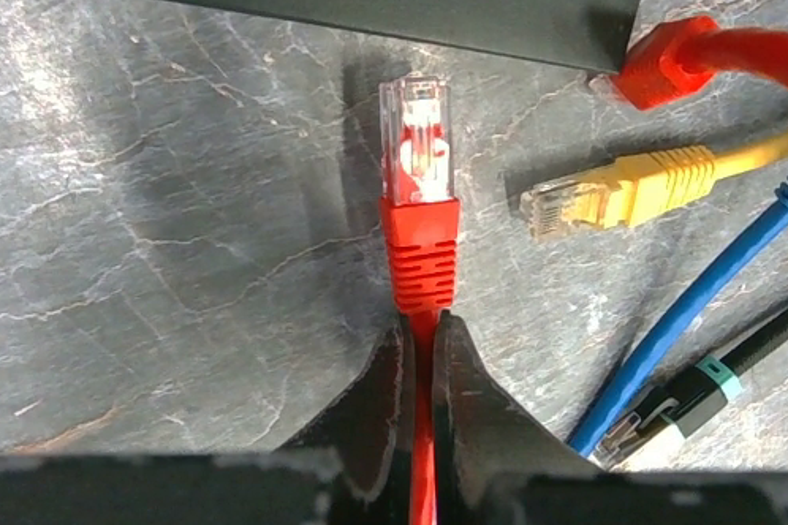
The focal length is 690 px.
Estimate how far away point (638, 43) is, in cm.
13.6
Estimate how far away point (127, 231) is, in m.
0.12
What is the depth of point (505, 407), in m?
0.09
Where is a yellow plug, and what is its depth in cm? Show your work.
Location: (619, 195)
Opposite edges: (529, 223), (715, 162)
Apparent span = sqrt((715 - 529)**2 + (223 - 162)**2) = 196 px
Real span ~ 4.4 cm
Depth = focal length * real span / apparent span = 690 * 4.4 / 196 = 15.5 cm
